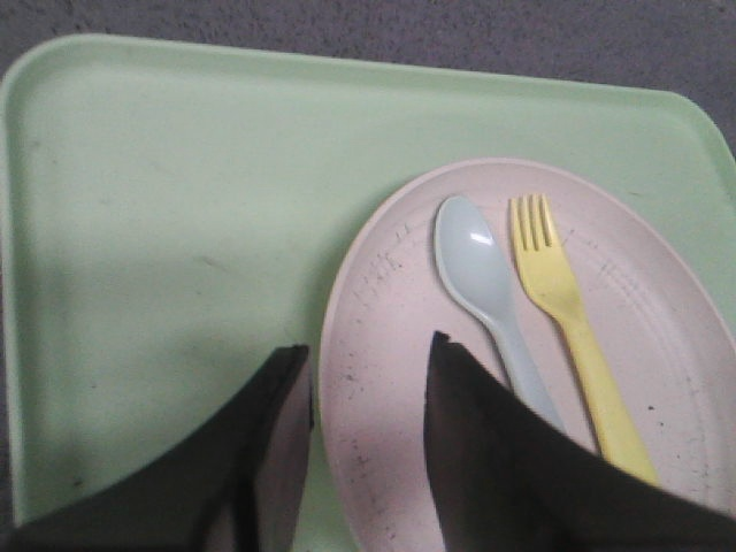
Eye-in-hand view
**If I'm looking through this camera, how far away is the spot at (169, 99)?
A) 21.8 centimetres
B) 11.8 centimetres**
A)

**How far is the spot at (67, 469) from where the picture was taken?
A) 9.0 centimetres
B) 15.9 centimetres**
B)

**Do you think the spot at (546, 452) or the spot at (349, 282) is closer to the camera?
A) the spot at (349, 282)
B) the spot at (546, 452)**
B)

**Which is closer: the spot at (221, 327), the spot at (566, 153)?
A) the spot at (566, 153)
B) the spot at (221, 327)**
B)

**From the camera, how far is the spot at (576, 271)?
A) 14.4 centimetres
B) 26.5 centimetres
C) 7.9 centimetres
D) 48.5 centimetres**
B)

